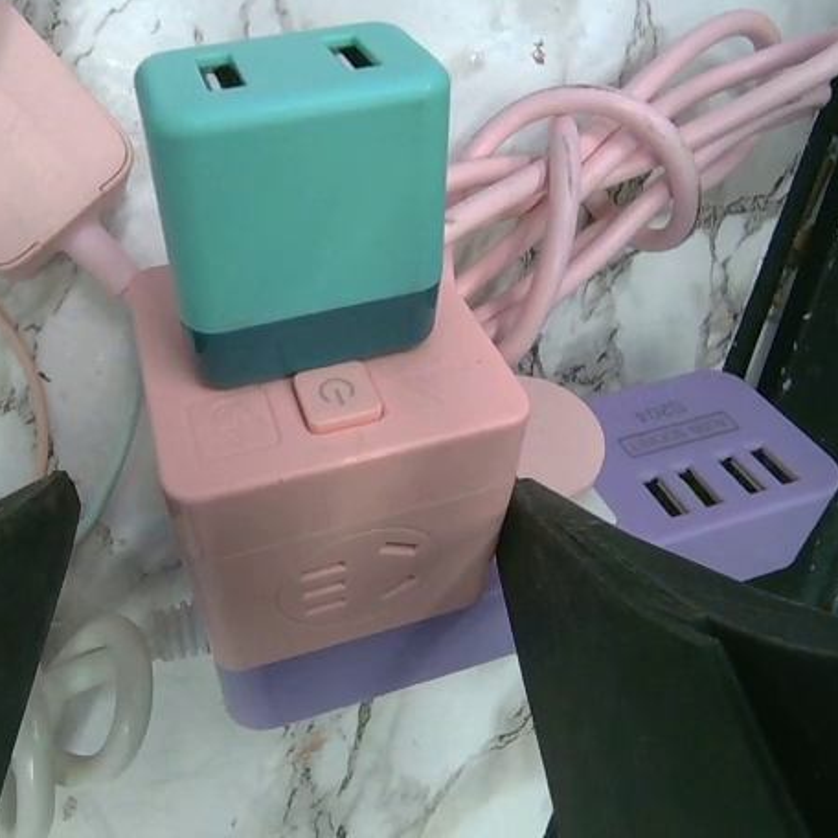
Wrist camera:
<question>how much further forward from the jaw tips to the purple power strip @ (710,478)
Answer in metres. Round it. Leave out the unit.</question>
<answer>0.02</answer>
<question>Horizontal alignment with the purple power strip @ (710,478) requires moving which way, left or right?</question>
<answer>right</answer>
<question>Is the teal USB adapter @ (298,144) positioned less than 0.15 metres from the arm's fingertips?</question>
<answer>yes</answer>
